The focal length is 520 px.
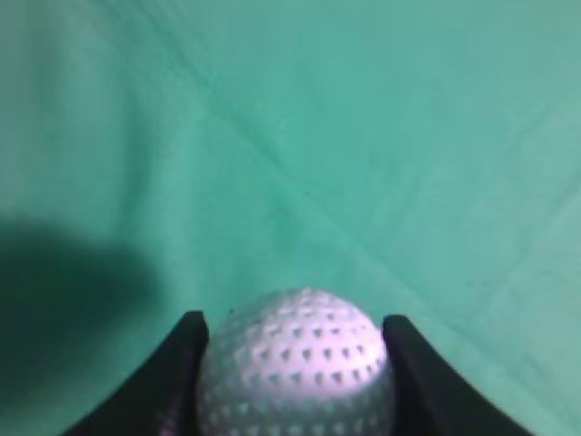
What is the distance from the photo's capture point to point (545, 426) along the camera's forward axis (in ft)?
0.72

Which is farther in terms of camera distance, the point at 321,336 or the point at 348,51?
the point at 348,51

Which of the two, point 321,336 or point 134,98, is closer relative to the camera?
point 321,336

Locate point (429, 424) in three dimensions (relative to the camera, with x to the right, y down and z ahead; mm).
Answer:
(21, 31, 79)

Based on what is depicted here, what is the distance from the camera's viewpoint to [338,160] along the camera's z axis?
21.8 cm

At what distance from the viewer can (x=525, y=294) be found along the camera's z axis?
219 millimetres

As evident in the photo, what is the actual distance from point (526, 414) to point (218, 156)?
0.16 metres

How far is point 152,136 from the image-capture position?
0.22 metres

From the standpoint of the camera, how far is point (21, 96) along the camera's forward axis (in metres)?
0.22

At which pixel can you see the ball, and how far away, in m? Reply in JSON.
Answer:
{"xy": [296, 381], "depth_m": 0.092}

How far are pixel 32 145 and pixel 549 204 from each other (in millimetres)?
214

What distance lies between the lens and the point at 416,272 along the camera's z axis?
0.22 metres

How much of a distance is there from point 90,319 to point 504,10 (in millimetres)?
214

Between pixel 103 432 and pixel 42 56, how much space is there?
0.19 metres

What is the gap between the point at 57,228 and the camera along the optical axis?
21.6 centimetres

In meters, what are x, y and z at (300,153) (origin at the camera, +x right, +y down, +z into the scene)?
(0.004, -0.027, 0.218)

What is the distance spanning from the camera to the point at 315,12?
0.722 ft
